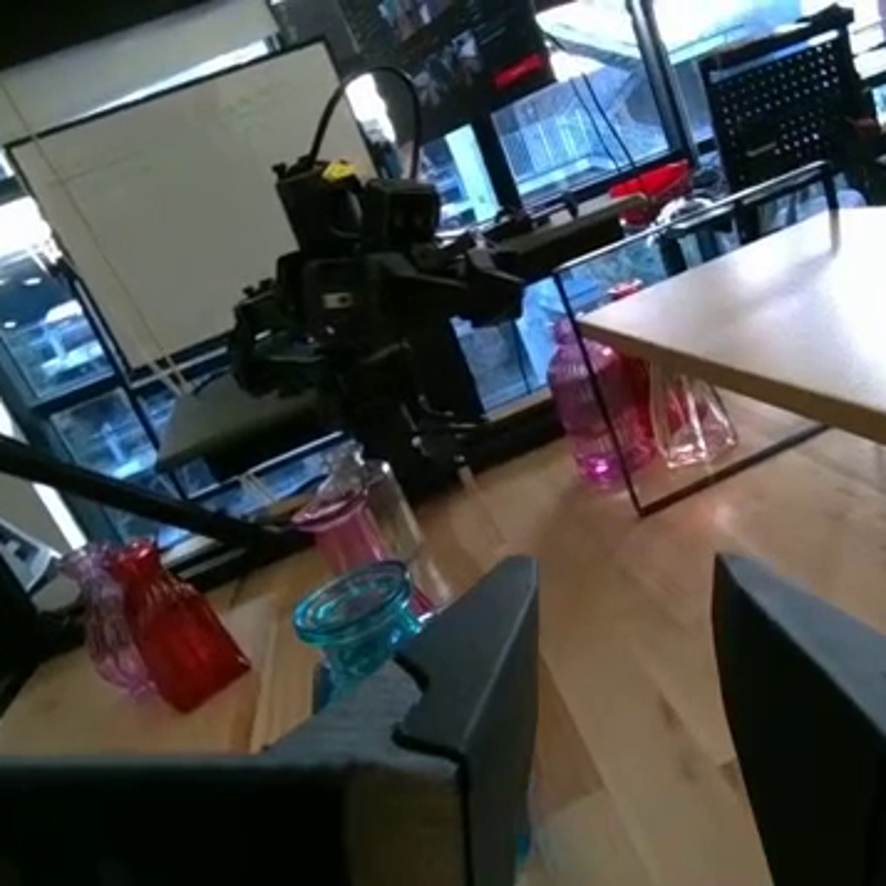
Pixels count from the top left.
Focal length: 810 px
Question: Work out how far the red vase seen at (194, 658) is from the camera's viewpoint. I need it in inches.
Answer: 21.2

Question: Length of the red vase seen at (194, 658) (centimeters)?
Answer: 11.5

